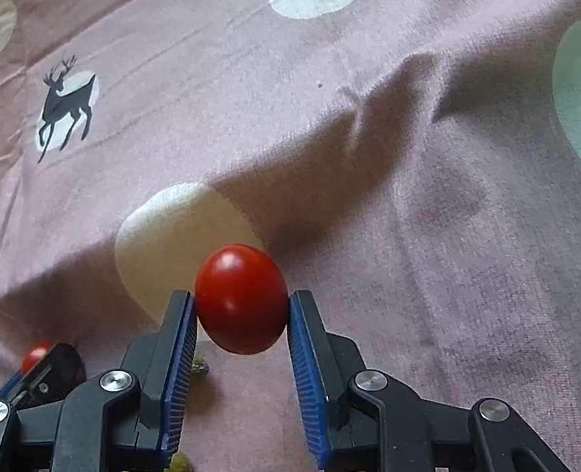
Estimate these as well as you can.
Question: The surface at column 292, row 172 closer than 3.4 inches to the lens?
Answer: No.

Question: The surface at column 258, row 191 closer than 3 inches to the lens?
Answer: No.

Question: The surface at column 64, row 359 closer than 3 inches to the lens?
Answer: No.

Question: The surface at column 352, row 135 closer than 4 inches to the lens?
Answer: No.

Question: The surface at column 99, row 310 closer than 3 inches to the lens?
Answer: No.

